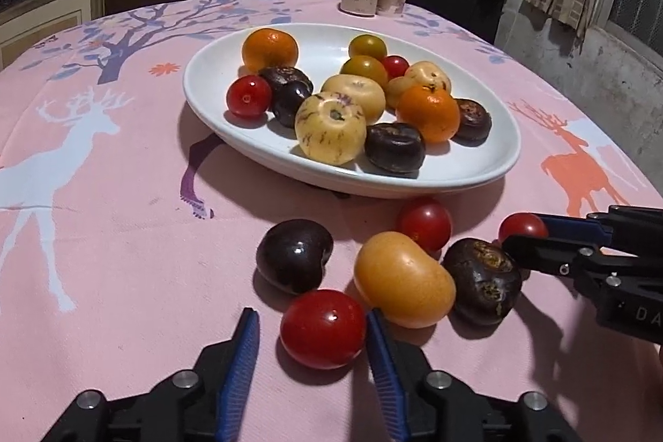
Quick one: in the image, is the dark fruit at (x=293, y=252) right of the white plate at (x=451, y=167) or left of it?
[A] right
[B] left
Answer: B
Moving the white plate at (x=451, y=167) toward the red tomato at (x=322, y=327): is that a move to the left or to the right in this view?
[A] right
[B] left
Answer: B
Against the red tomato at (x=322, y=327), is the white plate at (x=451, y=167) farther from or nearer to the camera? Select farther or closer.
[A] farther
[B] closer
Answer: A
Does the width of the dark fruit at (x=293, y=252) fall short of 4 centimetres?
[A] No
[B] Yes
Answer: B
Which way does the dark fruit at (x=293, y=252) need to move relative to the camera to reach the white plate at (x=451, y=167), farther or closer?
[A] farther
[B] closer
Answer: A
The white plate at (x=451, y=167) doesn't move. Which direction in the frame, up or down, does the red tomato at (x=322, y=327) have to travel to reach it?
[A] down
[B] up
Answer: B
